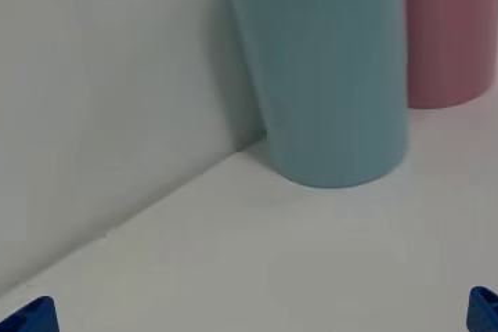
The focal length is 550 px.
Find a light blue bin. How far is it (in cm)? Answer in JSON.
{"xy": [324, 24], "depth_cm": 43.7}
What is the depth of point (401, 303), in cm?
41.2
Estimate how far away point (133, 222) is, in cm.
55.8
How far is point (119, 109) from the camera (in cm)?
52.0
